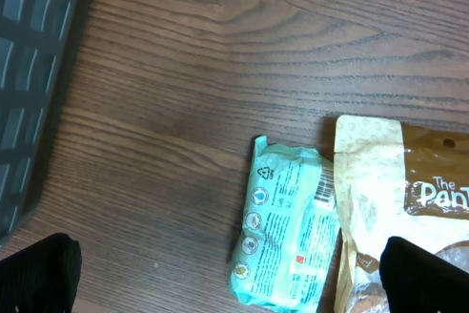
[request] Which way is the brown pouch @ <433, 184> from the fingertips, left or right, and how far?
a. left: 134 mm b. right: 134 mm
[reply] b
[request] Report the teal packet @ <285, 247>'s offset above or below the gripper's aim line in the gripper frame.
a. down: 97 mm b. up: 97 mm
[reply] a
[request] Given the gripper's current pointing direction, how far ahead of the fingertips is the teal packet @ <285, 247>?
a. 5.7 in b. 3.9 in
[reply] b
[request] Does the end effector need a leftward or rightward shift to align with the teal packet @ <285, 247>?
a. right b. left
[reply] a
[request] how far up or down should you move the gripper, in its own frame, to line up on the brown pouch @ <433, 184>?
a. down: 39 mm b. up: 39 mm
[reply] a
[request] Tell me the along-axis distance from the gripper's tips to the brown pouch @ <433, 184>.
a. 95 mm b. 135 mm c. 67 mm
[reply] a
